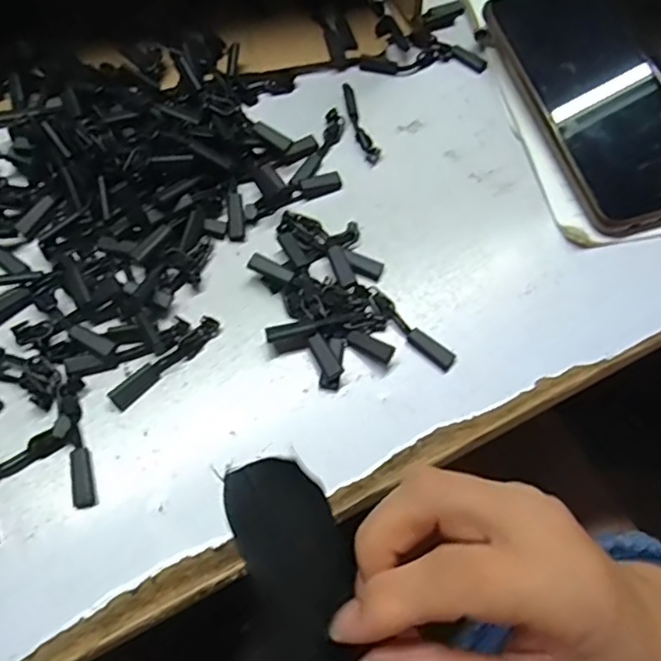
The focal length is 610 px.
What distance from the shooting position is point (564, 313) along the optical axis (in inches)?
11.84

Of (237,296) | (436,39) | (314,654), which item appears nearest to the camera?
(314,654)

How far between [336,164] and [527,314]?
0.132m

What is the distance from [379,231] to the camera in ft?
1.047

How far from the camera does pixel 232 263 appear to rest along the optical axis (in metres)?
0.309

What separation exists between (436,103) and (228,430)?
0.740 ft

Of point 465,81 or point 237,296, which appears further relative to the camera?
point 465,81

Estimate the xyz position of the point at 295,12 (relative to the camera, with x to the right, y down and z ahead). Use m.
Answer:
(-0.023, -0.204, 0.378)

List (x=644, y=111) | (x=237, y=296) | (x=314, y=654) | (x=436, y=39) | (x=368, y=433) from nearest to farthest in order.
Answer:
(x=314, y=654) → (x=368, y=433) → (x=237, y=296) → (x=644, y=111) → (x=436, y=39)

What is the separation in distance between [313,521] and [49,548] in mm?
123

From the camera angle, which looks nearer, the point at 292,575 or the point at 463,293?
the point at 292,575

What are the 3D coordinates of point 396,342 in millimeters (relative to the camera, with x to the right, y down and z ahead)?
(32, 5, 295)

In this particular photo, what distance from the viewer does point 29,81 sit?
0.339 meters

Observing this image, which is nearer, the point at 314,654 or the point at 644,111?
the point at 314,654

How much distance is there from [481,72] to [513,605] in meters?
0.306

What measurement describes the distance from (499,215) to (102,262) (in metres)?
0.209

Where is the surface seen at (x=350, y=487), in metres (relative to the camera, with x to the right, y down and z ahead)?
(0.009, 0.067, 0.266)

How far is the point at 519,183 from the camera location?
0.333 metres

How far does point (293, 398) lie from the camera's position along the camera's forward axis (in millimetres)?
281

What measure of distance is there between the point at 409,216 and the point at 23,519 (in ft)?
0.756

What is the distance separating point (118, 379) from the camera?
0.283m

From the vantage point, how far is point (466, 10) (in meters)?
0.385

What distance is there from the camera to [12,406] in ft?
0.903
